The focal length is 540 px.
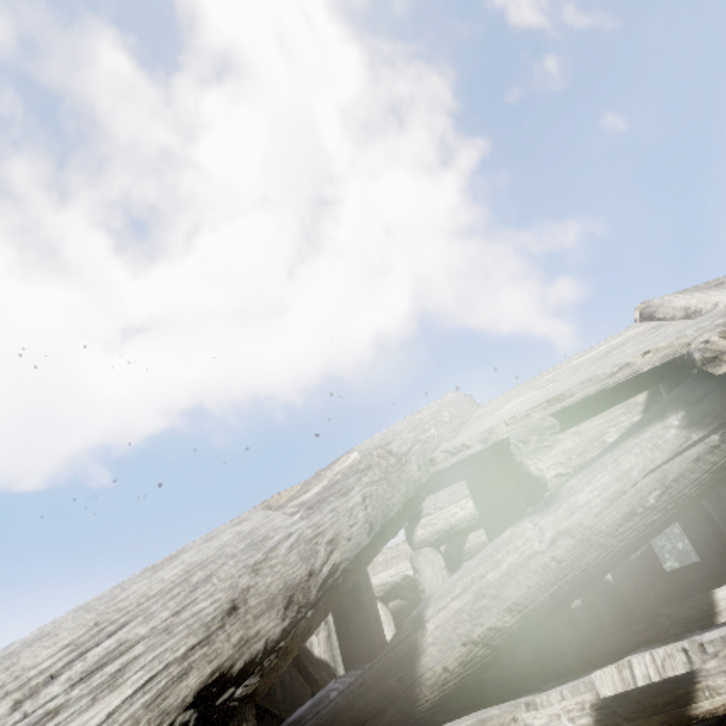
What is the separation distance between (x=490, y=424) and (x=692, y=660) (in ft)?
5.77

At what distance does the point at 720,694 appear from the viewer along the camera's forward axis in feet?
8.19

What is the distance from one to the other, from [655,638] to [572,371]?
98.6 inches

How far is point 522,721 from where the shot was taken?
9.60ft

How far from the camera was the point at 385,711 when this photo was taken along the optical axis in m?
3.31

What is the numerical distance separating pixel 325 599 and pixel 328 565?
12 centimetres

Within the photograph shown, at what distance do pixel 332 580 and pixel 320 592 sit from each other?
10cm

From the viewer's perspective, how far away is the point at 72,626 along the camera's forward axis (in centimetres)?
135

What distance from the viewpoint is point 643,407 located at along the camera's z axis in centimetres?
754

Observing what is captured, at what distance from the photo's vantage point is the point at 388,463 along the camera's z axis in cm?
303

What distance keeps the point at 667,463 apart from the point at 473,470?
2.99m

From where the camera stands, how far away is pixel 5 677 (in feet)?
3.81

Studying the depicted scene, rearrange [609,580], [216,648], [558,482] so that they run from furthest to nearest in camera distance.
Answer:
1. [558,482]
2. [609,580]
3. [216,648]

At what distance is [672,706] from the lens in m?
2.58

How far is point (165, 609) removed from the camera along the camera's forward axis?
1.45 m

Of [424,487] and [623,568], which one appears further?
[623,568]

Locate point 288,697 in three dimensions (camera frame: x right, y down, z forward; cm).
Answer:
(-108, 501, 795)

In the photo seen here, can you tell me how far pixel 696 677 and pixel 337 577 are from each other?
6.72ft

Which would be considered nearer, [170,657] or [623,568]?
[170,657]

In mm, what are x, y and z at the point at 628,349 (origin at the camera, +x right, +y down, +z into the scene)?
(2007, -84, 3933)

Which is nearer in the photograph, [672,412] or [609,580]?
[672,412]

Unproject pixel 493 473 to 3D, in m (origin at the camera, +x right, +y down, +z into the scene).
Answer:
(1.45, 1.24, 5.77)

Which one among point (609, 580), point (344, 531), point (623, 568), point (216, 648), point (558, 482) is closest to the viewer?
point (216, 648)
